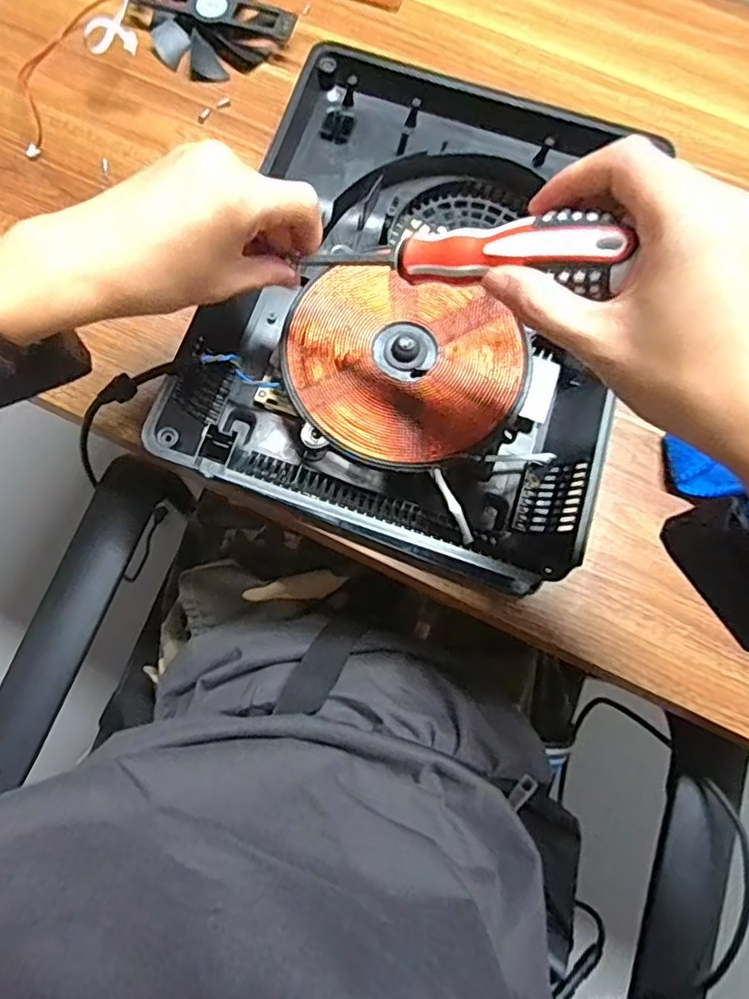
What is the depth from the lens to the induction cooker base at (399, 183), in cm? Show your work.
Edges: (504, 94), (348, 535)
Actual size across the view ≈ 32.9 cm
Apparent size = √((504 - 348)² + (535 - 94)²) = 468 px
Focal length ≈ 610 px
Depth = focal length × actual size / apparent size = 610 × 32.9 / 468 = 42.9 cm
